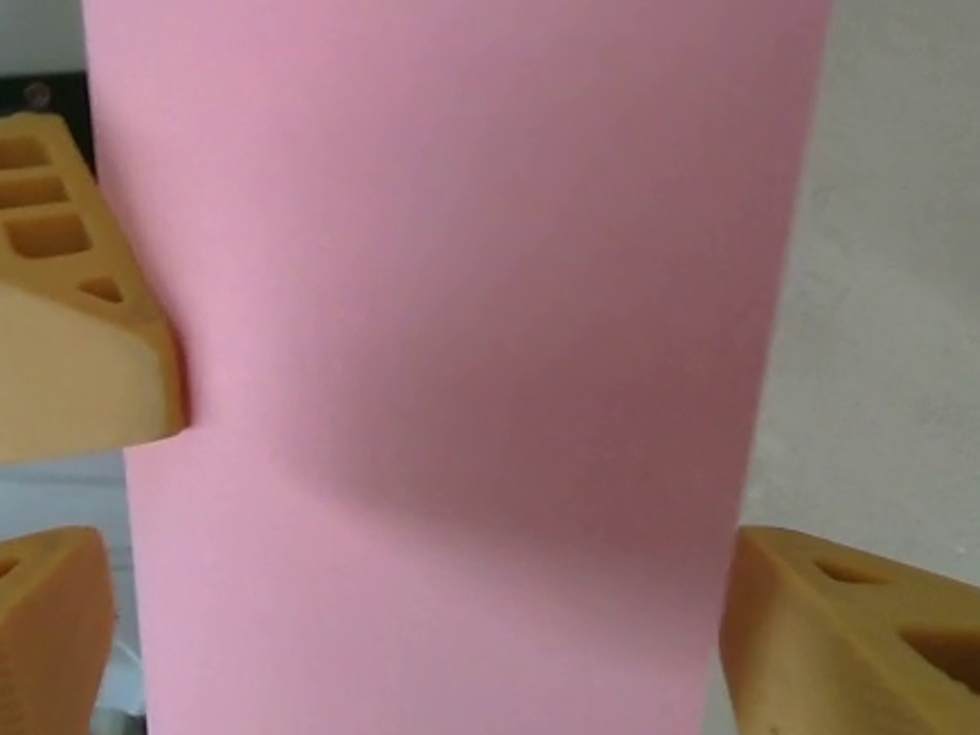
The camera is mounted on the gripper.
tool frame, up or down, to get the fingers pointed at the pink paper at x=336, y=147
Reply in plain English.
For pointing at the pink paper at x=336, y=147, the required vertical shift in the gripper's own frame is up.
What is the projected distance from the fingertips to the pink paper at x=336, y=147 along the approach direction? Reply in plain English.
The approach-axis offset between the TCP and the pink paper at x=336, y=147 is 15 millimeters.
